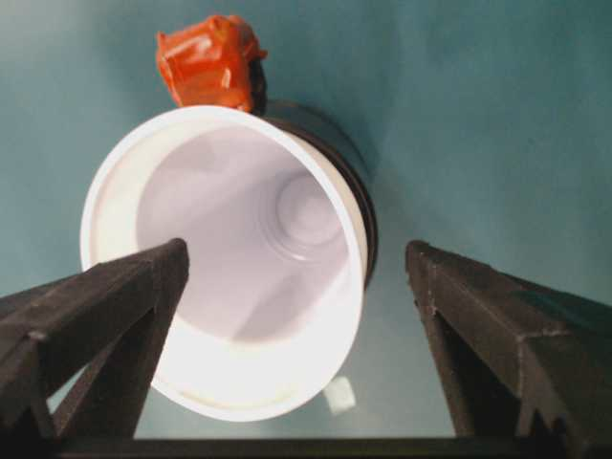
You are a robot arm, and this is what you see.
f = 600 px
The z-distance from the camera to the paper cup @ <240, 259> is 212 mm.
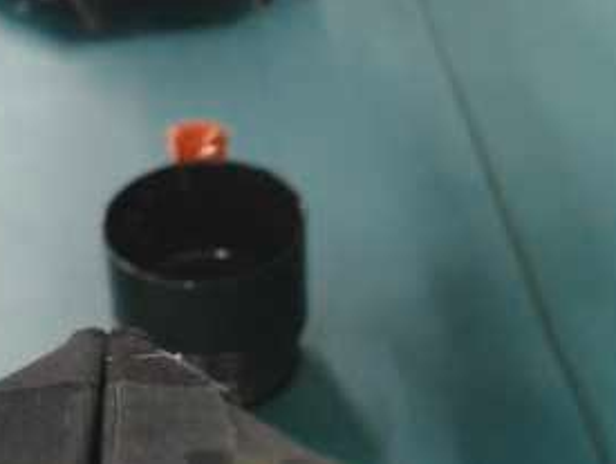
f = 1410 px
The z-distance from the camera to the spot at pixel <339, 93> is 684 mm.
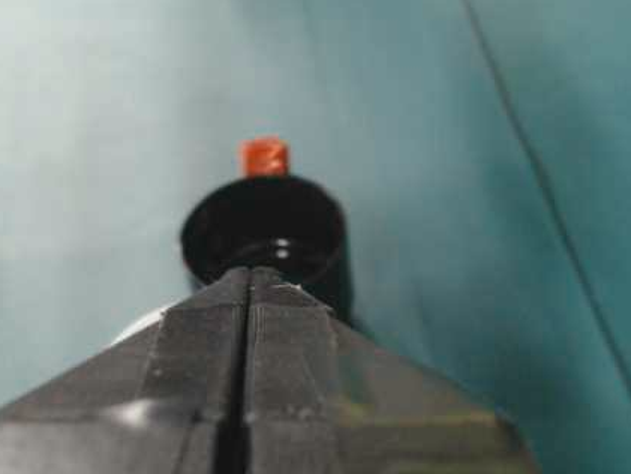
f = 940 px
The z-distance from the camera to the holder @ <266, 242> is 448 mm.
